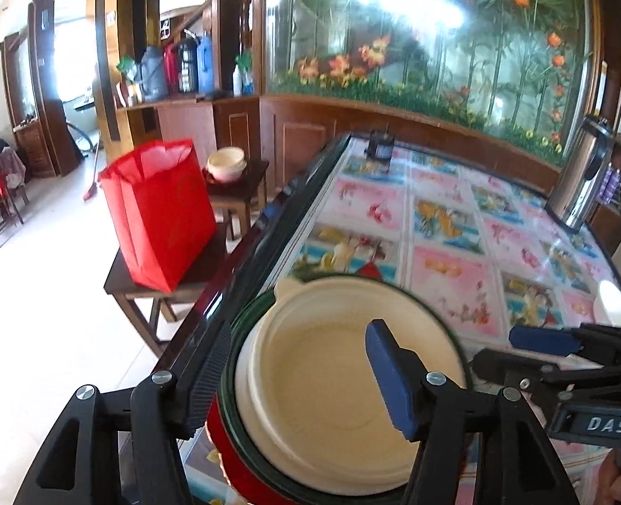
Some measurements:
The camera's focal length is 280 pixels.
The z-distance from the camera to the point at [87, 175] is 2.181 m.
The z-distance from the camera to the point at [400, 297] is 0.201 m.
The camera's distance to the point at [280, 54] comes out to 1.150 m.
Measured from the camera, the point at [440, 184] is 0.530 m away.
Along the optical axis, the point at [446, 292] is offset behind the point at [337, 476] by 0.210 m.
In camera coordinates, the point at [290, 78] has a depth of 1.215 m.
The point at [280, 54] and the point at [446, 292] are 1.388 m apart.
